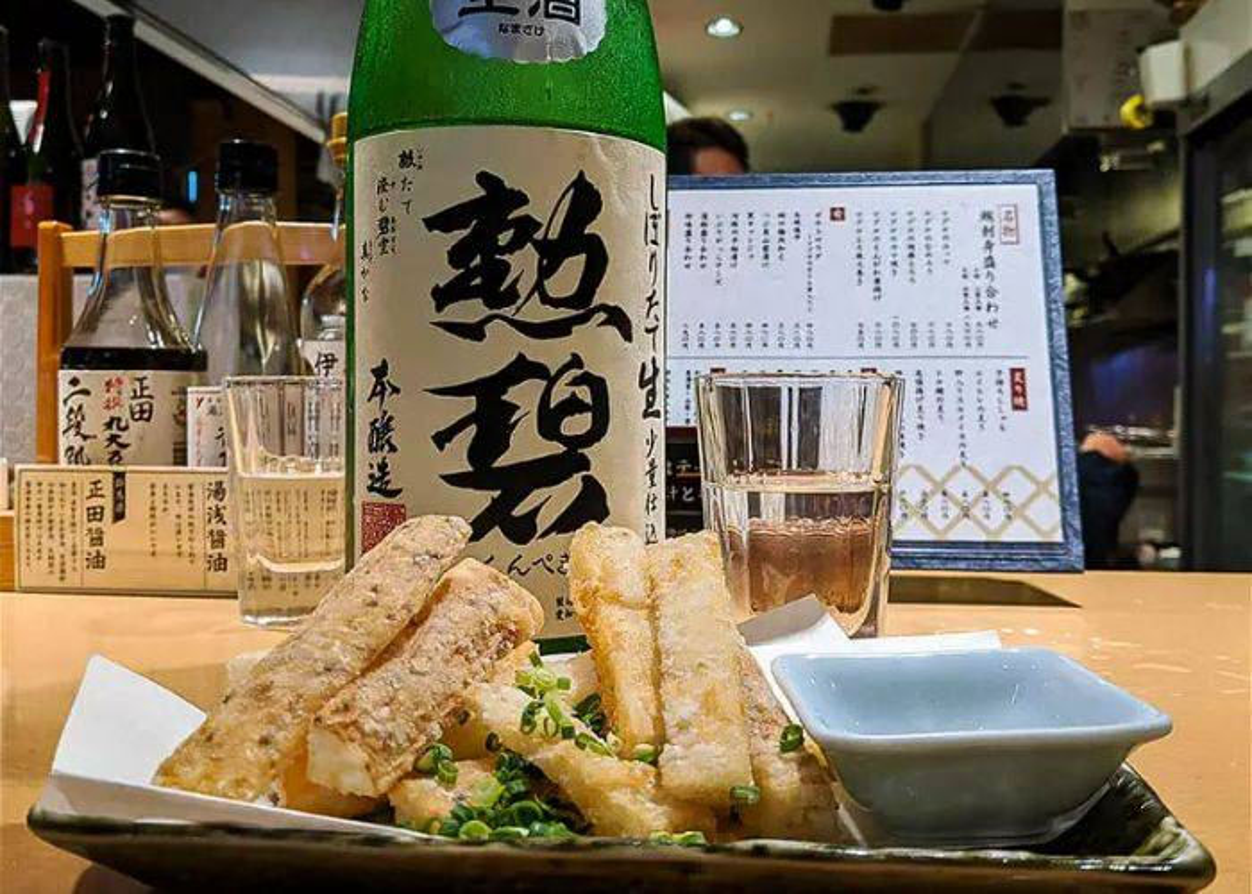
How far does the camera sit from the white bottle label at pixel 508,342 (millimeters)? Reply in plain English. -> The white bottle label at pixel 508,342 is at a depth of 582 millimeters.
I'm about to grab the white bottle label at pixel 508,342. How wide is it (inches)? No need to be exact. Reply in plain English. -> The true width of the white bottle label at pixel 508,342 is 4 inches.
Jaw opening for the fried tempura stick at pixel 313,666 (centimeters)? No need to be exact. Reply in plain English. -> Side to side, the width of the fried tempura stick at pixel 313,666 is about 2 centimeters.
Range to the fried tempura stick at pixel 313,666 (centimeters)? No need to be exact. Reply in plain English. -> The fried tempura stick at pixel 313,666 appears at a camera distance of 46 centimeters.
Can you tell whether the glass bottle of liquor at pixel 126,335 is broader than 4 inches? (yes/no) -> no
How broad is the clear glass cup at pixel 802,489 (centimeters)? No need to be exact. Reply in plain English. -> The physical width of the clear glass cup at pixel 802,489 comes out to 7 centimeters.
